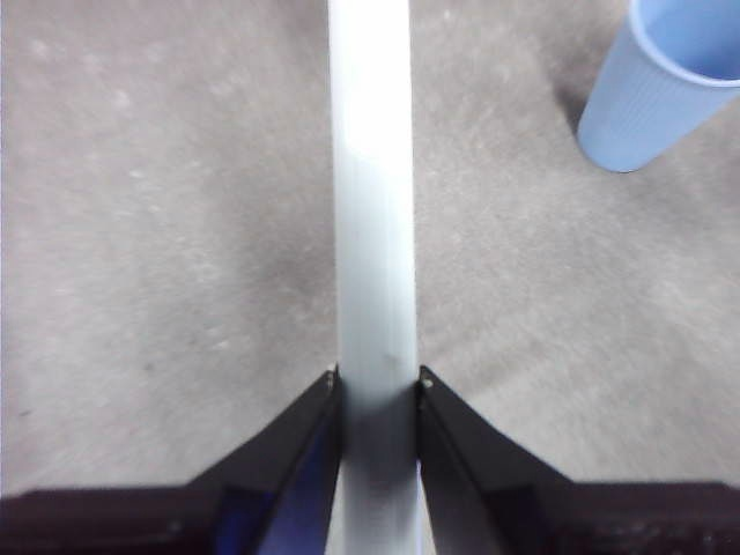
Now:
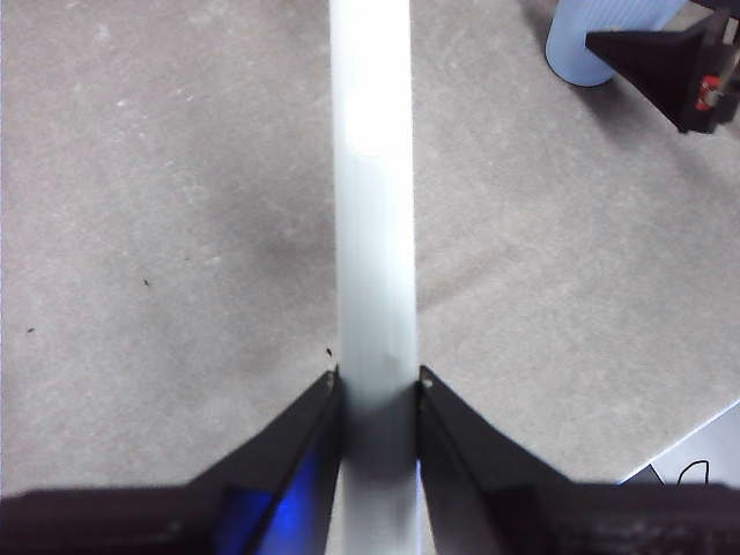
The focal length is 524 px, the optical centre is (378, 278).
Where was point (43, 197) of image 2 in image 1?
[47, 269]
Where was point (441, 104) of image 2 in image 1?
[465, 186]
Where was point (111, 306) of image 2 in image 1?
[107, 392]
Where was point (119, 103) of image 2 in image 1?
[134, 173]
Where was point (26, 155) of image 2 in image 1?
[33, 224]
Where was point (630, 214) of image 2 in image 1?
[666, 313]
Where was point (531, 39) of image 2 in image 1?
[562, 121]
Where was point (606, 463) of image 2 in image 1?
out of view
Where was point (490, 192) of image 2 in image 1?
[515, 282]
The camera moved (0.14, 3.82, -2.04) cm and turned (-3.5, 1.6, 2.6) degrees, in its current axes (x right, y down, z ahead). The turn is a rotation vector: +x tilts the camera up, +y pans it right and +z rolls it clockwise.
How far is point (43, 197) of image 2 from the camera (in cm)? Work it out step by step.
In image 1: (47, 269)
Lens distortion: small
Corrected for the turn = (47, 269) rotated by (3.5, -1.6, -2.6) degrees = (25, 252)
Parallax in y = 252 - 197 = 55 px
Pixels from centre = 252 - 278 = -26 px
Depth = (focal length * move down - pixels from centre * move ahead) / parallax = (524 * 3.82 - (-26) * (-2.04)) / 55 = (2001.68 - 53.04) / 55 = 1948.64 / 55 = 35.4 cm
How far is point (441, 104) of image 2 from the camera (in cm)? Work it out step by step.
In image 1: (465, 186)
Lens distortion: small
Corrected for the turn = (465, 186) rotated by (3.5, -1.6, -2.6) degrees = (446, 149)
Parallax in y = 149 - 104 = 45 px
Pixels from centre = 149 - 278 = -129 px
Depth = (focal length * move down - pixels from centre * move ahead) / parallax = (524 * 3.82 - (-129) * (-2.04)) / 45 = (2001.68 - 263.16) / 45 = 1738.52 / 45 = 38.6 cm
